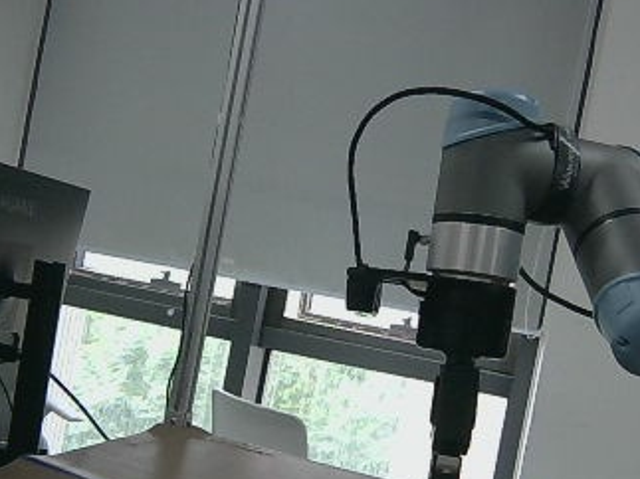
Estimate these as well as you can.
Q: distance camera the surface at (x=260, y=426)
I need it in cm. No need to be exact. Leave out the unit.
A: 217
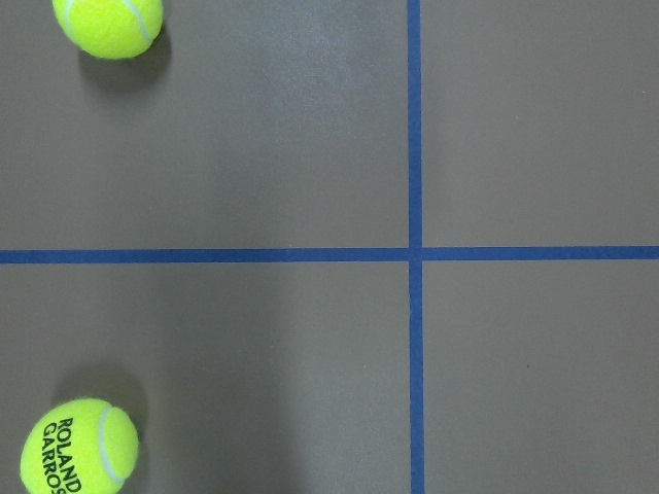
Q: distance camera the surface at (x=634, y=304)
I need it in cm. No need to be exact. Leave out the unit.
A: 36
